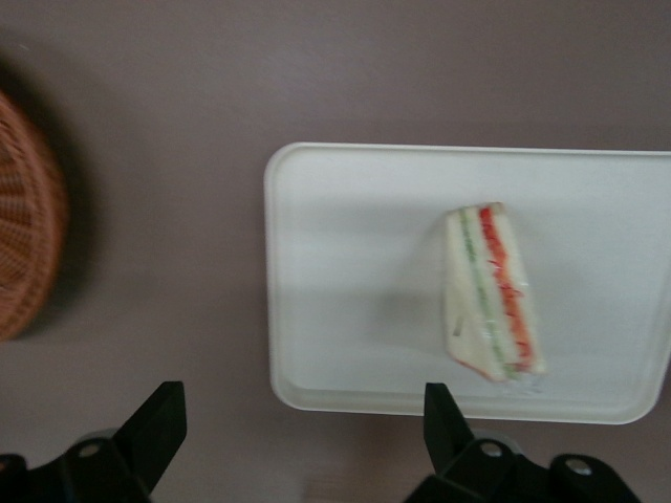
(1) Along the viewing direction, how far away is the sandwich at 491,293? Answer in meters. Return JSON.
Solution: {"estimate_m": 0.314}
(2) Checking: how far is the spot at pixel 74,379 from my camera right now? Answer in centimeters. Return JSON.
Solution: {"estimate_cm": 43.7}
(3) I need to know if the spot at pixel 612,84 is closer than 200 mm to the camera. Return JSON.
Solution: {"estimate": false}
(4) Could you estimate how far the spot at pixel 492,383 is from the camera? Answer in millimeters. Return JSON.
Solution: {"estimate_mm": 408}
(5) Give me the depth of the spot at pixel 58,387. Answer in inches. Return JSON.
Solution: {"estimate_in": 17.4}
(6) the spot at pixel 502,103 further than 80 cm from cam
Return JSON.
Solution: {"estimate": false}
